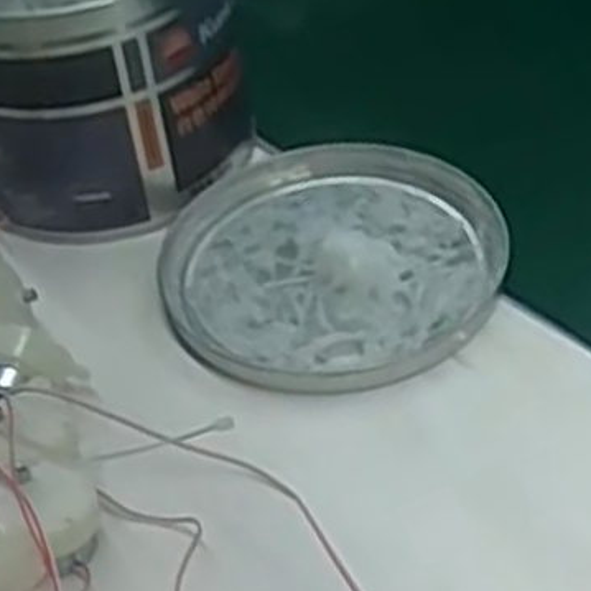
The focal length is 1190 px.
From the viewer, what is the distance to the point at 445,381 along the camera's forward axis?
40.9 centimetres

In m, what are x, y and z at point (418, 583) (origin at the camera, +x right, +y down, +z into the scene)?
(0.036, 0.084, 0.344)

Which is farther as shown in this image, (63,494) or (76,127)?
(76,127)

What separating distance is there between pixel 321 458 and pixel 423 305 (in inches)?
3.13

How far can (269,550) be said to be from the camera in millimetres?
362

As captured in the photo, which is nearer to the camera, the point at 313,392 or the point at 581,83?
the point at 313,392

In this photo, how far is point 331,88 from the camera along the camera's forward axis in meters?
0.80

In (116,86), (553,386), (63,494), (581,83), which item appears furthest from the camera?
(581,83)

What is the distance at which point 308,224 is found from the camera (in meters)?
0.48

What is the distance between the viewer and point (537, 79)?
906 mm

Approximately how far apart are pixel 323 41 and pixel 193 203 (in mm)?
300

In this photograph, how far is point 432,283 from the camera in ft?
1.46

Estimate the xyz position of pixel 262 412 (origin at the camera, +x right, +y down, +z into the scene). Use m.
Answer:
(-0.011, 0.040, 0.406)

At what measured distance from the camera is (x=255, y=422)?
0.40m

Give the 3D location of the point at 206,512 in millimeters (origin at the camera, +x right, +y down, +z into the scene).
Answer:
(-28, 68, 370)

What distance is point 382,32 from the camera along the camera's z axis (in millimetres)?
769

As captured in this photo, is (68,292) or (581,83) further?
(581,83)

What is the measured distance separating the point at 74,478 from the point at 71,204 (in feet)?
0.49

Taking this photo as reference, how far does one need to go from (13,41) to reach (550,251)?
0.69 metres

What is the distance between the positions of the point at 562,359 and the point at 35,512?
0.18 meters

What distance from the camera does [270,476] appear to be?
0.39m

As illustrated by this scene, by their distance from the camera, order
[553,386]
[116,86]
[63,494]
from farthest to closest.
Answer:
1. [116,86]
2. [553,386]
3. [63,494]

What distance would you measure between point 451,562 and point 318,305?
129 millimetres
